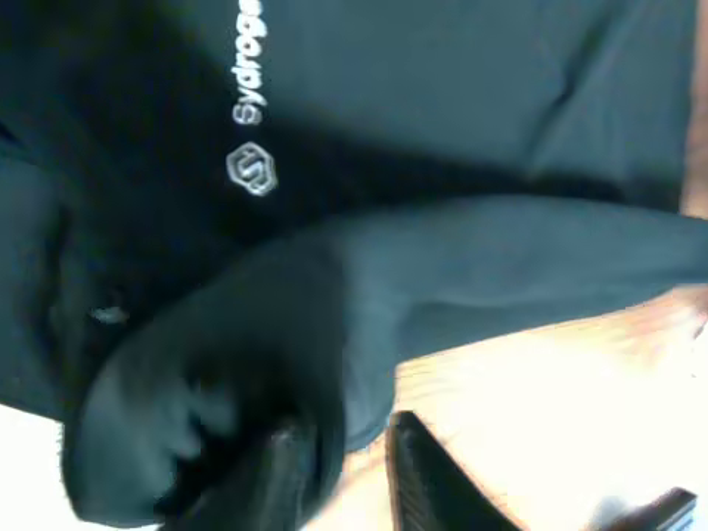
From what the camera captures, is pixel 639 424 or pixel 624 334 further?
pixel 639 424

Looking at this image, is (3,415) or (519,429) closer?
(3,415)

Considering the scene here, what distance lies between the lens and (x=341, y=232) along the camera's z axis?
22.9cm

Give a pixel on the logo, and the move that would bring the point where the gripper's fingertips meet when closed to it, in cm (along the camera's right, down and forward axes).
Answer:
[257, 170], offset (-4.1, -7.7, 12.2)

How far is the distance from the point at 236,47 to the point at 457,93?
0.439 feet

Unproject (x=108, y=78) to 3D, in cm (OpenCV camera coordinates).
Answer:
(-9.2, -7.0, 17.6)

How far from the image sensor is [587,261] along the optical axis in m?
0.325

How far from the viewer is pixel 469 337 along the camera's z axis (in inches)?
12.48

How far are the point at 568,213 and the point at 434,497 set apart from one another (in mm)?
288

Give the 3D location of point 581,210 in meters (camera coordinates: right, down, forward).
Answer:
(0.151, -0.037, 0.318)

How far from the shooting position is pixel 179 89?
0.192 m

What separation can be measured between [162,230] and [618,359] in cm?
41.4

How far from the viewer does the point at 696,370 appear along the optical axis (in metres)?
0.542

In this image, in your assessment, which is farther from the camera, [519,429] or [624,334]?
[624,334]

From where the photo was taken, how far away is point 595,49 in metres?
0.349

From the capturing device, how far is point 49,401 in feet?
0.600

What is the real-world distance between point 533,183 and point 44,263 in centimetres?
29.0

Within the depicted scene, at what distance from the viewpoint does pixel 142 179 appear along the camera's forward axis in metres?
0.188
